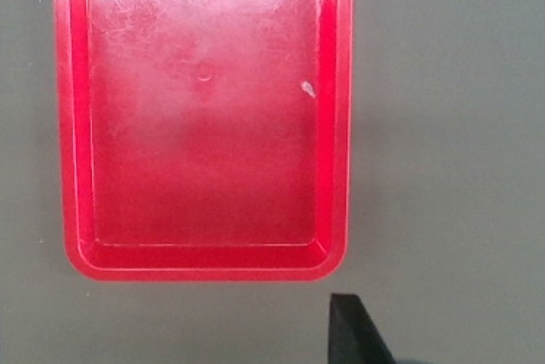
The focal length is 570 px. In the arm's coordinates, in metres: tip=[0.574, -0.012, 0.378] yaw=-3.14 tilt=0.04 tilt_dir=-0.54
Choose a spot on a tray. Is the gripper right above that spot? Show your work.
Tray: at (203, 114)
Spot straight below the gripper: (204, 123)
Error right in the picture ~ -0.001 m
Error up in the picture ~ 0.009 m
Picture right, in the arm's axes = (cos(yaw), sin(yaw)) = (cos(-3.14), sin(-3.14)) = (-1.000, -0.002)
Picture up, in the arm's axes = (-sin(yaw), cos(yaw)) = (0.002, -1.000)
Move = error right * picture right + error up * picture up = -0.001 * (-1.000, -0.002) + 0.009 * (0.002, -1.000) = (0.001, -0.009) m
Target = tip + move = (0.574, -0.012) + (0.001, -0.009) = (0.575, -0.021) m
Length of the move = sqrt(0.001**2 + (-0.009)**2) = 0.009 m
Lined up (within 0.02 m)? 0.009 < 0.02, so yes
